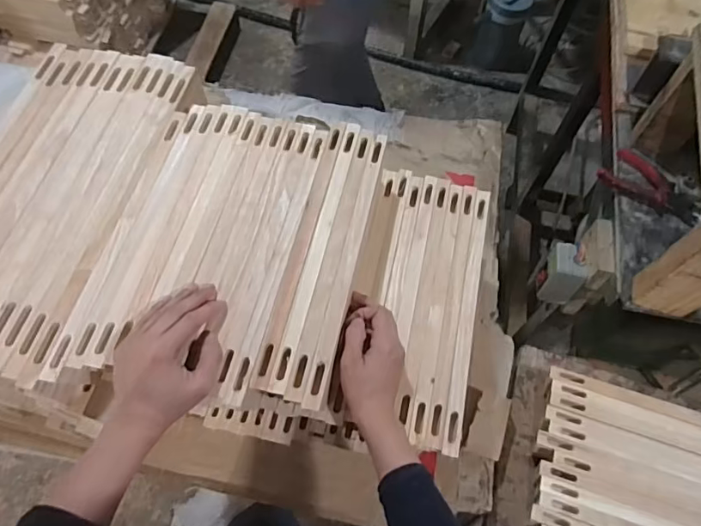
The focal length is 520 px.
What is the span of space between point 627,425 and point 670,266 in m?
0.241

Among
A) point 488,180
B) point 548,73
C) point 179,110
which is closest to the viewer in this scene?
point 179,110

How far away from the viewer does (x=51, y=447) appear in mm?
743

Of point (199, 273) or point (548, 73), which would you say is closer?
point (199, 273)

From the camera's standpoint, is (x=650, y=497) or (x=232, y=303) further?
(x=650, y=497)

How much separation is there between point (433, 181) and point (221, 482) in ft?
1.695

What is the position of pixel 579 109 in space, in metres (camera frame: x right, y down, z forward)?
(0.530, -0.355, 1.186)

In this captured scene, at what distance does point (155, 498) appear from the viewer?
1.381m

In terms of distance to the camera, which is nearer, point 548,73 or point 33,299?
point 33,299

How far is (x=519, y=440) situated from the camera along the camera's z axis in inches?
31.22

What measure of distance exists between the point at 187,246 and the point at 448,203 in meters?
0.366

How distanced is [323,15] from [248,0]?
1402 millimetres

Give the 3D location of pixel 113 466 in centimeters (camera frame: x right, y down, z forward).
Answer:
(-20.8, 17.9, 46.2)

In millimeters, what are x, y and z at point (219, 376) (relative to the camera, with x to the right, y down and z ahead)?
(-136, 118, 542)

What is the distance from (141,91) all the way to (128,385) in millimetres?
426

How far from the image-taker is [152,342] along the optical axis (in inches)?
19.82

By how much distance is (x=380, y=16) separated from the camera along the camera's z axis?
2161 millimetres

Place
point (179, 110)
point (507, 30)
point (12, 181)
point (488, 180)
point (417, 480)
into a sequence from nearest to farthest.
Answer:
point (417, 480) < point (12, 181) < point (179, 110) < point (488, 180) < point (507, 30)

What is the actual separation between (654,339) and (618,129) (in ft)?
1.904

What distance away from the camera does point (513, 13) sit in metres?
1.953

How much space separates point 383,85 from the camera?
2.104 meters

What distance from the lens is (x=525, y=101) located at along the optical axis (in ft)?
5.894

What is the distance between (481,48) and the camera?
7.112 feet
